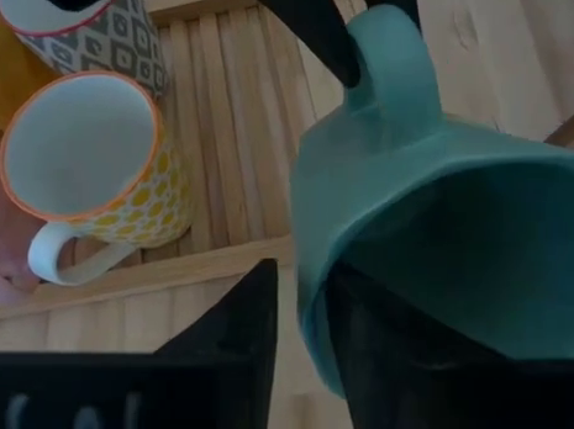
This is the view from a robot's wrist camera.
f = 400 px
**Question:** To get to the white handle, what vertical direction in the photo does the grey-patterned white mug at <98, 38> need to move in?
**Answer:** down

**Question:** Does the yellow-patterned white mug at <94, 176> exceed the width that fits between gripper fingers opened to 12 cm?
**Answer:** no

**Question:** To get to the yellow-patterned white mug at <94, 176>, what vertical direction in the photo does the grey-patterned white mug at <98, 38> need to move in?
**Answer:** down

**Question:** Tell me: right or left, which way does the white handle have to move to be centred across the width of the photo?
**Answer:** right

